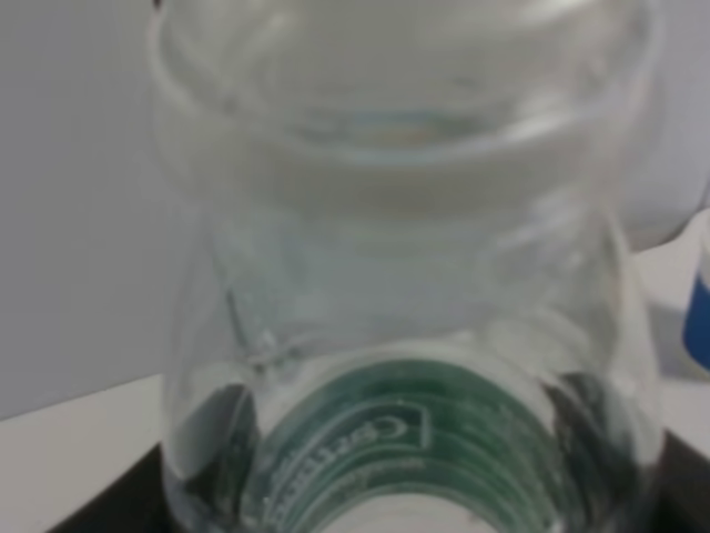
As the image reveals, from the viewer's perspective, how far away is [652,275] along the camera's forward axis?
532 millimetres

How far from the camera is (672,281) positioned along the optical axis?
20.74 inches

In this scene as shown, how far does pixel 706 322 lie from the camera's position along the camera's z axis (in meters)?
0.43

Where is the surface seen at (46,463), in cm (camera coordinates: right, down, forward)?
(-17.8, 11.6, 39.4)

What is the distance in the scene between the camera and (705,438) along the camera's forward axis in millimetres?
400

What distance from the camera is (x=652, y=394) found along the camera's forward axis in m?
0.43

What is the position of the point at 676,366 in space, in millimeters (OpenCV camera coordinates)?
(212, 69, 449)

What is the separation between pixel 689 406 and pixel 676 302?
0.11 m

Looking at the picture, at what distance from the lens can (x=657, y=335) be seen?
1.557ft

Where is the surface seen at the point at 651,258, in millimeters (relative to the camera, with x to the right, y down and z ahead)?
(241, -4, 551)

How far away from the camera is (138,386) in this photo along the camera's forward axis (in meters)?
0.45

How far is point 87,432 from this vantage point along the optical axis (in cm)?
41.3

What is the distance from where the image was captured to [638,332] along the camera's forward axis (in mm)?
473
